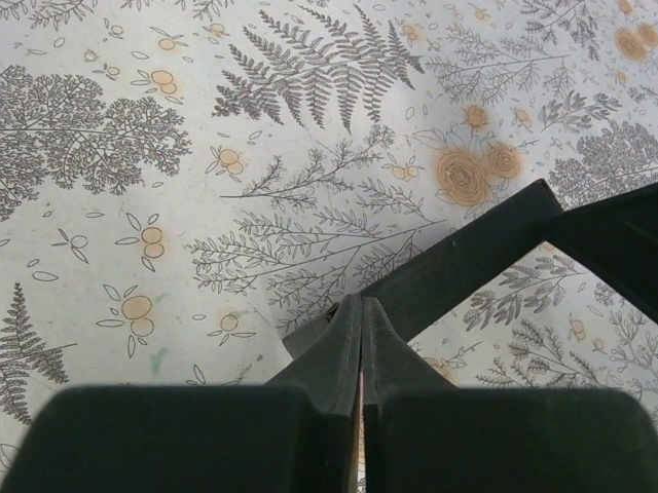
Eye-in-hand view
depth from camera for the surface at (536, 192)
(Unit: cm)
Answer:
Roughly 20.0 cm.
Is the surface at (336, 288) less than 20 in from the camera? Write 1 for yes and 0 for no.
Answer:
1
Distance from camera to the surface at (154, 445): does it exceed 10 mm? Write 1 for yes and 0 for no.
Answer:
1
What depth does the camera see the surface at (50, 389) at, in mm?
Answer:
About 198 mm from the camera.
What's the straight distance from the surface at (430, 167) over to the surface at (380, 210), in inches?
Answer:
Around 2.0 in, point to point.
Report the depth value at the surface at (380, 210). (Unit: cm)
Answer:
Looks like 27.0 cm.
